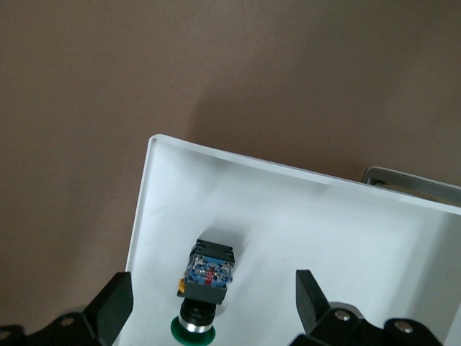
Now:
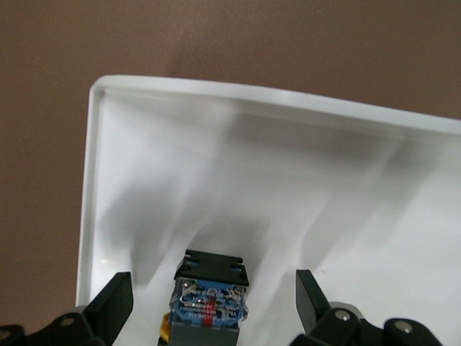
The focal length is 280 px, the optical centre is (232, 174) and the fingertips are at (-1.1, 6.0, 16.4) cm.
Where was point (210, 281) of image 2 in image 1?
[212, 258]
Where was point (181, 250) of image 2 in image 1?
[194, 238]
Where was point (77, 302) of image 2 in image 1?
[126, 267]
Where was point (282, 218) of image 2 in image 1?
[260, 224]
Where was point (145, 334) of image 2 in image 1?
[166, 292]
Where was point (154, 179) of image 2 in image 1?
[182, 195]
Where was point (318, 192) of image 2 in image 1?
[284, 209]
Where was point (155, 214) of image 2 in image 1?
[181, 216]
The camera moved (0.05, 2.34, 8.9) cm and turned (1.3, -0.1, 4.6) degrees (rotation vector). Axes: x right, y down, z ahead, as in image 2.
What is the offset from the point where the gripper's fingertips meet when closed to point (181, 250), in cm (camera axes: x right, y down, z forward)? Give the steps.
Same point in image 1: (194, 238)
Lens distortion: small
With the camera's turn undone = (194, 238) rotated by (-1.3, 0.1, -4.6) degrees = (200, 248)
Parallax in x = 200 - 181 = 19 px
Pixels from centre = 200 - 232 = -32 px
Depth = (focal length * move right - pixels from centre * move ahead) / parallax = (280 * 0.05 - (-32) * 8.9) / 19 = (14 - (-284.8)) / 19 = 298.8 / 19 = 15.7 cm
Right of the camera = (x - centre x) * depth / focal length = (181 - 232) * 15.7 / 280 = -2.9 cm
Down from the camera = (y - centre y) * depth / focal length = (250 - 174) * 15.7 / 280 = 4.3 cm
Offset = (right, down, depth) - fingertips = (-2.9, 4.3, 15.7) - (-1.1, 6.0, 16.4) = (-1.8, -1.7, -0.7) cm
Between the fingers? maybe
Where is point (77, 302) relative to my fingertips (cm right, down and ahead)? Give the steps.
Same point in image 1: (126, 267)
Lens distortion: small
With the camera's turn undone = (126, 267) rotated by (-1.3, 0.1, -4.6) degrees = (134, 282)
Parallax in x = 134 - 77 = 57 px
Pixels from centre = 134 - 232 = -98 px
Depth = (focal length * move right - pixels from centre * move ahead) / parallax = (280 * 0.05 - (-98) * 8.9) / 57 = (14 - (-872.2)) / 57 = 886.2 / 57 = 15.5 cm
Right of the camera ≈ -8.7 cm
Down from the camera ≈ 7.2 cm
Offset = (right, down, depth) - fingertips = (-8.7, 7.2, 15.5) - (-1.1, 6.0, 16.4) = (-7.6, 1.2, -0.9) cm
Between the fingers? no
